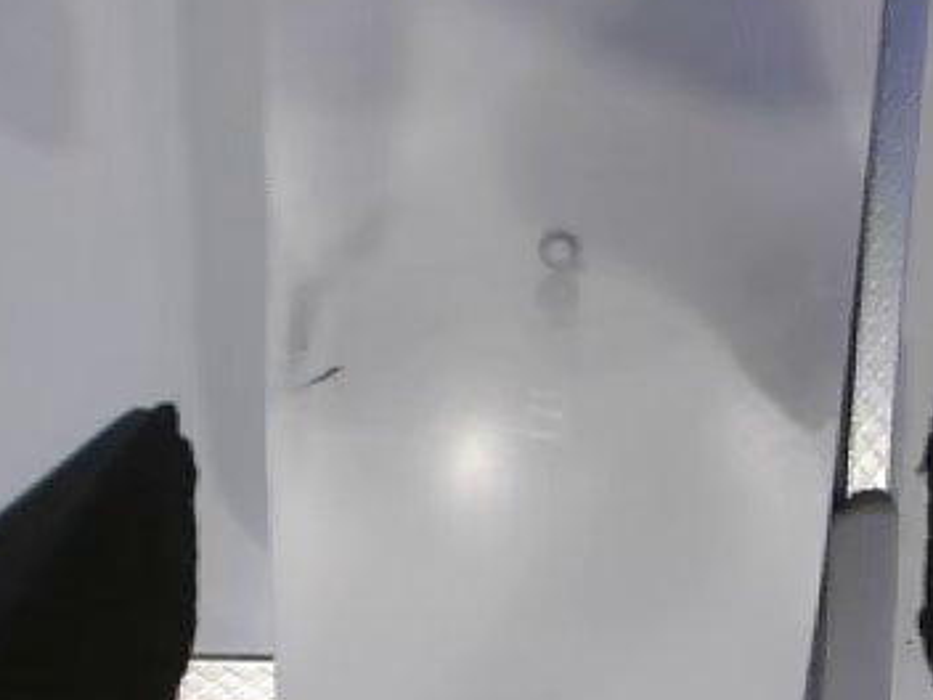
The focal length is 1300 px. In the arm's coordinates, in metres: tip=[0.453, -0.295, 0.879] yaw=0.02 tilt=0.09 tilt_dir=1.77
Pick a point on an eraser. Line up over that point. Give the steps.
Eraser: pixel (576, 210)
Going straight down, the gripper lands at: (555, 406)
Offset right in the picture ≈ 0.002 m
Offset up in the picture ≈ 0.021 m
Picture right, in the arm's axes = (cos(yaw), sin(yaw)) = (cos(0.02), sin(0.02)) = (1.000, 0.020)
Picture up, in the arm's axes = (-sin(yaw), cos(yaw)) = (-0.020, 1.000)
Move = offset right × picture right + offset up × picture up = 0.002 × (1.000, 0.020) + 0.021 × (-0.020, 1.000) = (0.002, 0.021) m
Target = tip + move = (0.453, -0.295) + (0.002, 0.021) = (0.455, -0.274) m
Distance to move = √(0.002² + 0.021²) = 0.021 m
Already lined up (within 0.02 m)? 0.021 ≥ 0.02, so no
